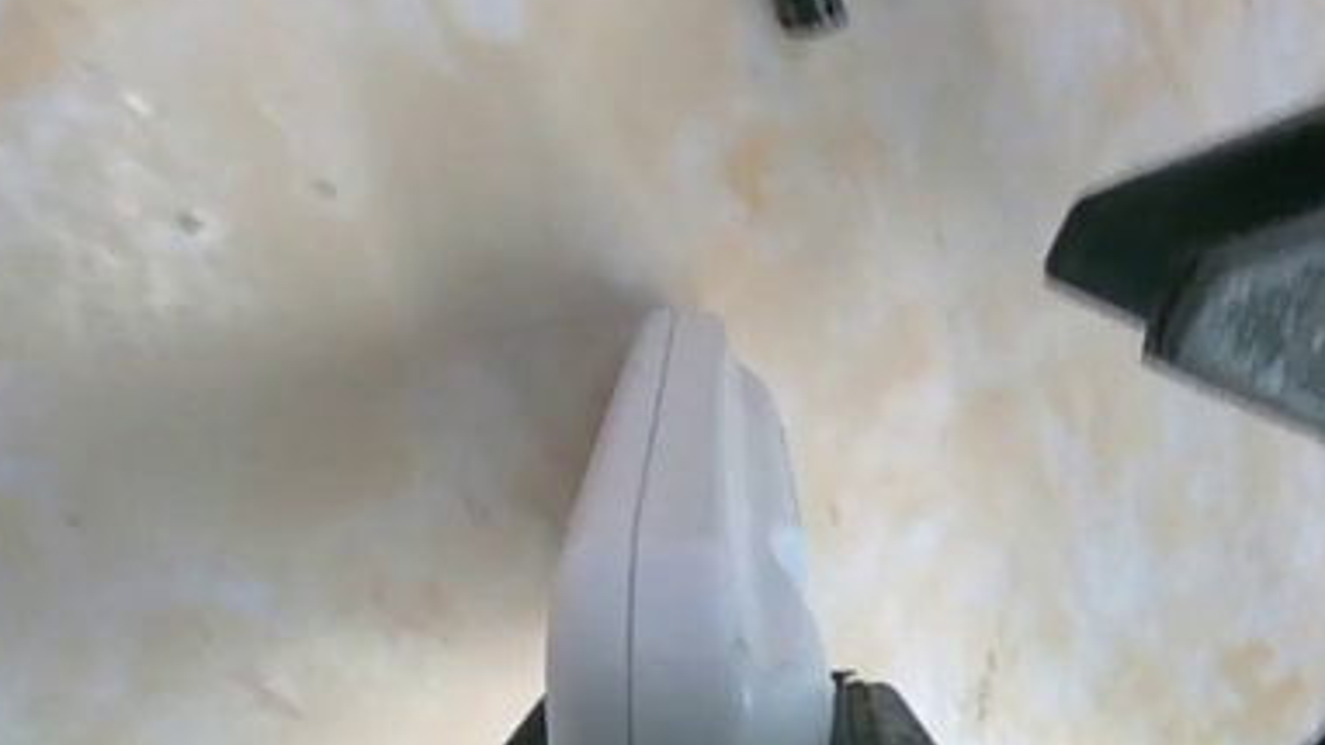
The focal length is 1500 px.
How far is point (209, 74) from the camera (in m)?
0.177
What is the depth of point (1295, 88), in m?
0.356
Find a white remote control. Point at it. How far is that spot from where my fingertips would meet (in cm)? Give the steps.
Where the fingertips would meet: pixel (722, 722), depth ≈ 14.9 cm
White remote control: pixel (681, 639), depth ≈ 10.4 cm
Ahead = object depth - fingertip depth = 10.4 - 14.9 = -4.5 cm
Right of the fingertips ≈ -0.3 cm
Down from the fingertips ≈ -1.2 cm
Distance = √(ahead² + right² + down²) = √((-4.5)² + (-0.3)² + (-1.2)²) = 4.7 cm
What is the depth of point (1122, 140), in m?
0.310
